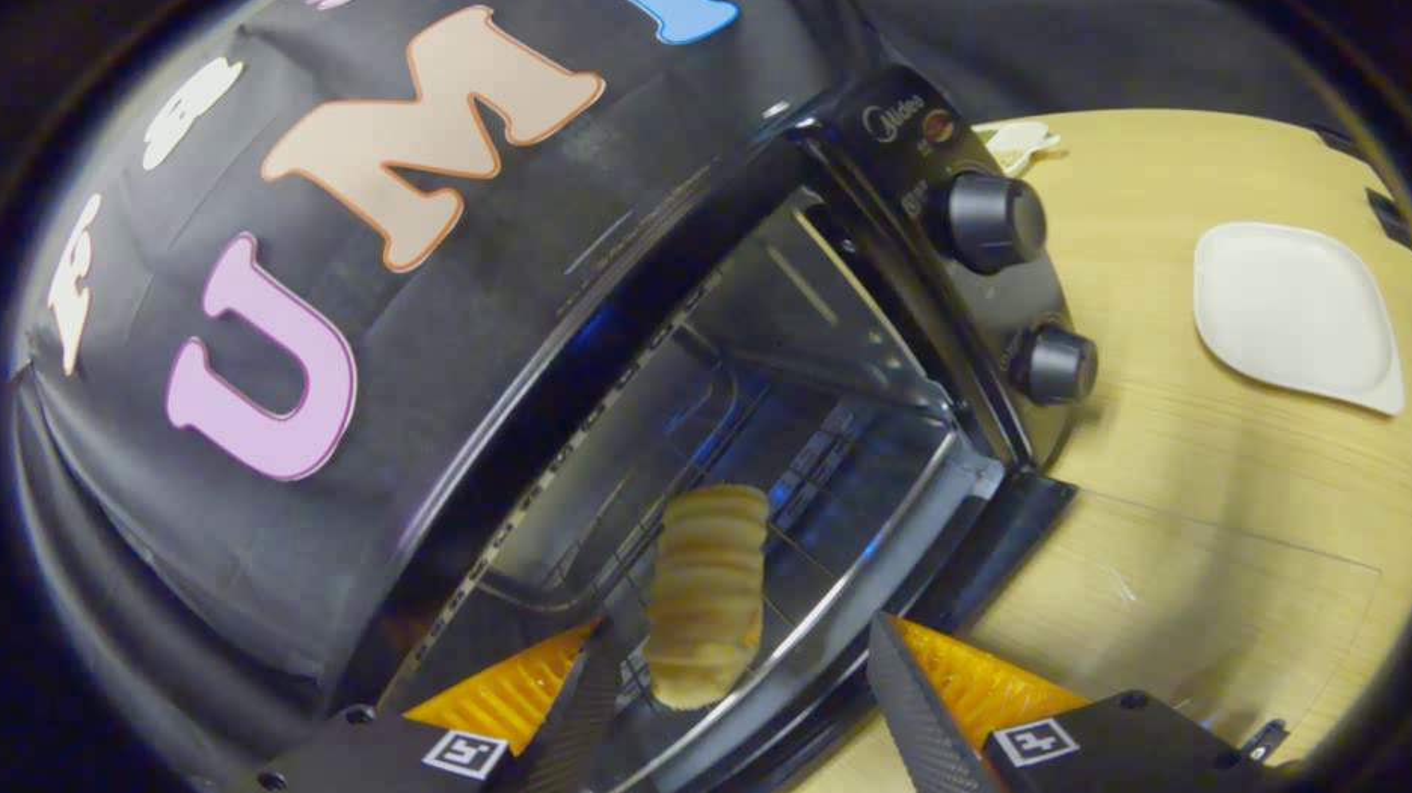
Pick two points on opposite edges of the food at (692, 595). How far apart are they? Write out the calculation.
Real size: about 3.8 cm
Endpoints: (650, 592), (763, 601)
Size in pixels = sqrt((763 - 650)^2 + (601 - 592)^2) = 113 px
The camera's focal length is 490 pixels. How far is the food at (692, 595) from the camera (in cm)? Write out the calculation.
Depth = focal length * real size / size in pixels = 490 * 3.8 / 113 = 16.5 cm
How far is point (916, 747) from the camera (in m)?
0.086
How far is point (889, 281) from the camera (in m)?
0.131
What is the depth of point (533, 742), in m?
0.072
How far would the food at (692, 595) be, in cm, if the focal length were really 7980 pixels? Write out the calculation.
Depth = focal length * real size / size in pixels = 7980 * 3.8 / 113 = 268.4 cm
